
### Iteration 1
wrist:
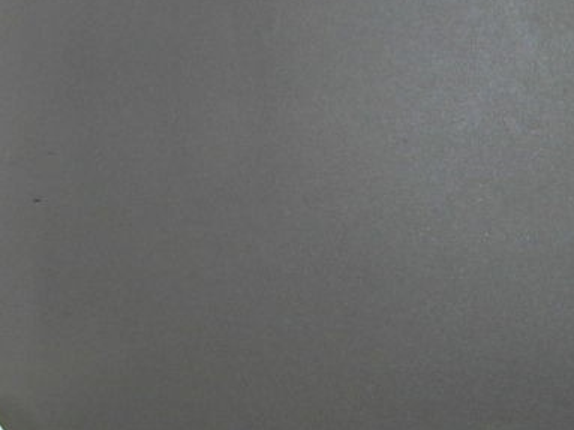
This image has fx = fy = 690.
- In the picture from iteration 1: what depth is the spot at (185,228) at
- About 272 millimeters.

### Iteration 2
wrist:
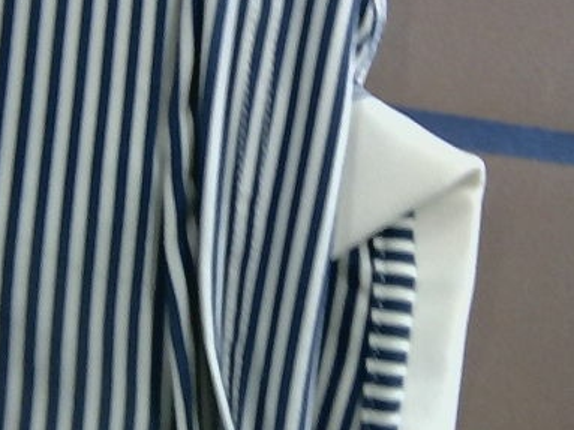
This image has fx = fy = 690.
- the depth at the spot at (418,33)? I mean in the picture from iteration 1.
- It's about 286 millimeters away.

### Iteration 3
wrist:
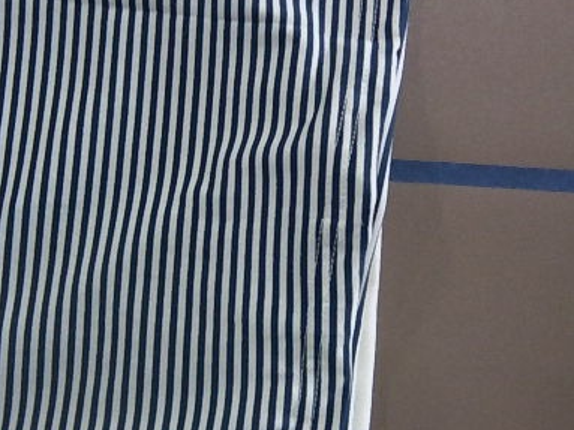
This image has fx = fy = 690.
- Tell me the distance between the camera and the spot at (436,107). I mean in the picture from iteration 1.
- That's 275 millimeters.
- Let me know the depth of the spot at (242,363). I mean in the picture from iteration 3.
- Around 297 millimeters.
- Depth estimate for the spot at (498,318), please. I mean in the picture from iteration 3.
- Approximately 302 millimeters.
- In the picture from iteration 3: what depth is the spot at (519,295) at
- The spot at (519,295) sits about 303 millimeters away.
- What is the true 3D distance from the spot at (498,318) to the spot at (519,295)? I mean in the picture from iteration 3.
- I get 13 millimeters.
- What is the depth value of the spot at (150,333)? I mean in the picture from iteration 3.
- Depth: 298 millimeters.
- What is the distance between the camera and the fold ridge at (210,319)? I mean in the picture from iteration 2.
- Roughly 175 millimeters from the viewpoint.
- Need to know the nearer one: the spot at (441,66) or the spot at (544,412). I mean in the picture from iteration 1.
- Closer: the spot at (544,412)
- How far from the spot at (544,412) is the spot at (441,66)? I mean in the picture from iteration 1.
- roughly 136 millimeters
